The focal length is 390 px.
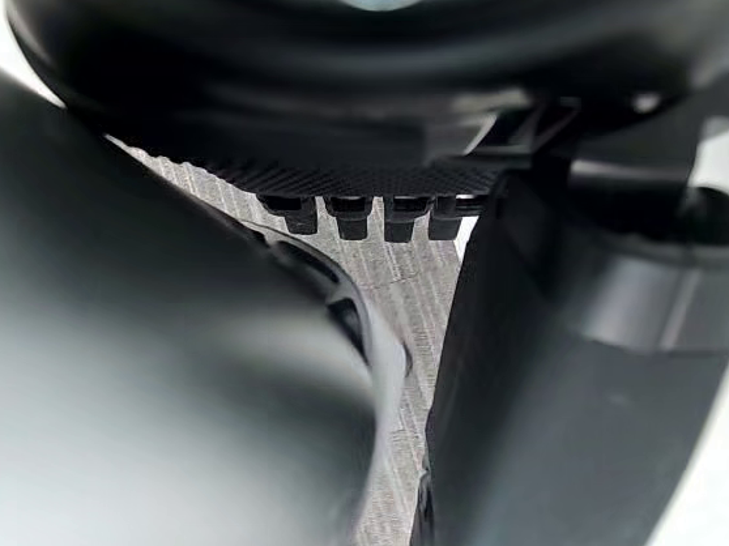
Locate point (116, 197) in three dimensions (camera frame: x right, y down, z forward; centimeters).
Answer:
(-3.9, -1.2, 6.3)

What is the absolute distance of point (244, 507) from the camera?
5.9 centimetres

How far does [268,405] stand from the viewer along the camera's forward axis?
0.065 m

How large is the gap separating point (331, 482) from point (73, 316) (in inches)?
2.00

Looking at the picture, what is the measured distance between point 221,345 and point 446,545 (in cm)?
4.8

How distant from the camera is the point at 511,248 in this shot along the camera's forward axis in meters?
0.048

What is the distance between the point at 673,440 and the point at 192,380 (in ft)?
0.212

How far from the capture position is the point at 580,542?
0.051 meters

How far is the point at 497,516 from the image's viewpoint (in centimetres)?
5.1

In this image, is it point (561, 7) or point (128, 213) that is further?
point (128, 213)

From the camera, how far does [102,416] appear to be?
5.0 centimetres

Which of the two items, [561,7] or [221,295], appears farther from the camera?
[221,295]

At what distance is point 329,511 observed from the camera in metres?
0.073

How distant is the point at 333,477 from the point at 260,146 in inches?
2.37

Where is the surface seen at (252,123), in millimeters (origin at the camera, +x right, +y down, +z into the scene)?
(-16, -21, 56)

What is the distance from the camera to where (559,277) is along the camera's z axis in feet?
0.137

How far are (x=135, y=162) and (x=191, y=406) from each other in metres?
0.045

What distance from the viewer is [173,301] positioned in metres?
0.061

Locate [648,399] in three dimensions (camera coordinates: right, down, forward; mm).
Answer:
(32, 14, 43)

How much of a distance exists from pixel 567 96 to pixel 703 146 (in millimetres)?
160
